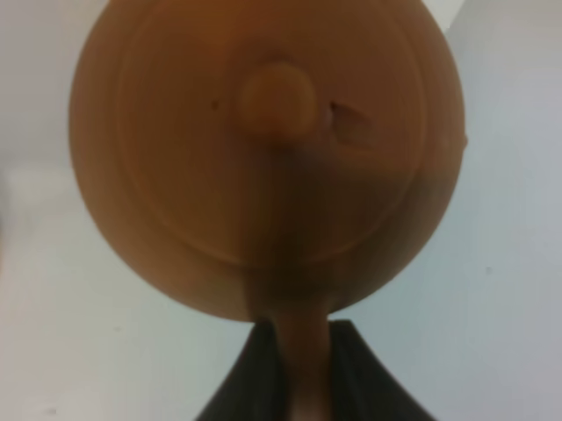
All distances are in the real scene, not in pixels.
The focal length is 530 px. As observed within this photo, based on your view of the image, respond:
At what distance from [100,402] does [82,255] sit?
15.0cm

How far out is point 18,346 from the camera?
250mm

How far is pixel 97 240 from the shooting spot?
0.801ft

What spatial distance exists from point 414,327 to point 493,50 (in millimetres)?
190

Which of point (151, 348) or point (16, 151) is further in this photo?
point (151, 348)

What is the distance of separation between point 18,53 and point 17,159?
1.49 inches

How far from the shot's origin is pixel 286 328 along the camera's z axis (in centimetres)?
10.6

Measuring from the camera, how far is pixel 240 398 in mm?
86

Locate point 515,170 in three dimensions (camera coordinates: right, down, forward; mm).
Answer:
(138, -24, 319)

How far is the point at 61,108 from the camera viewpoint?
7.47 inches

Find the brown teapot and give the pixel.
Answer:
(263, 157)

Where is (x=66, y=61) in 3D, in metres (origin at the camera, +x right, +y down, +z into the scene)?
(-0.073, -0.050, 0.182)

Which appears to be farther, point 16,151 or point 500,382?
point 500,382

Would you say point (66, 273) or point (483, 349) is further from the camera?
point (483, 349)

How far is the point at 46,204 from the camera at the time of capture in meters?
0.210

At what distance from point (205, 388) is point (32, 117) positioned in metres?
0.281

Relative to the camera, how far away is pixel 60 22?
176 millimetres

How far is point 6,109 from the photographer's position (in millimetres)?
176
